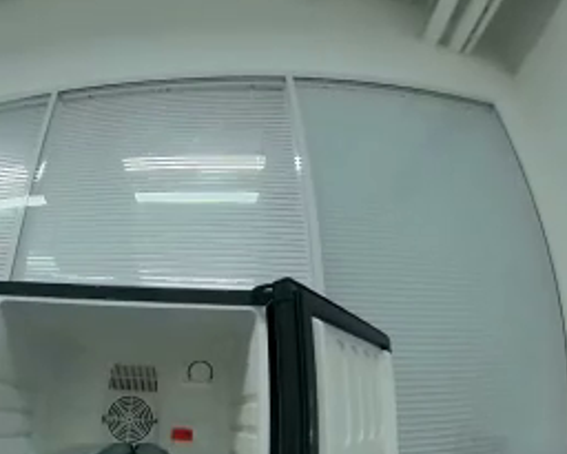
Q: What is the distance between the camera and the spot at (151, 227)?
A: about 1.105 m
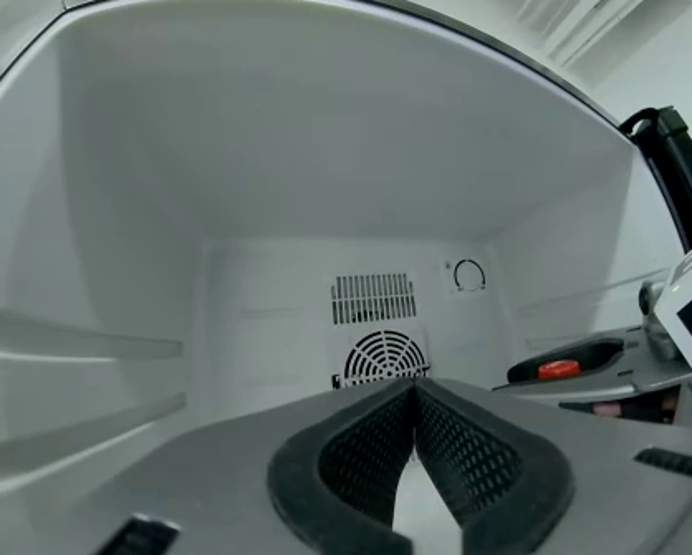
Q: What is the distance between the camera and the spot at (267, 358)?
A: about 0.226 m
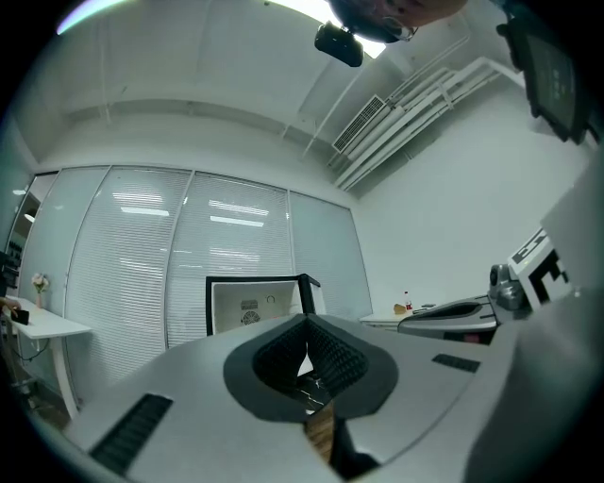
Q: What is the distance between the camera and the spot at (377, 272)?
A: about 1.876 m
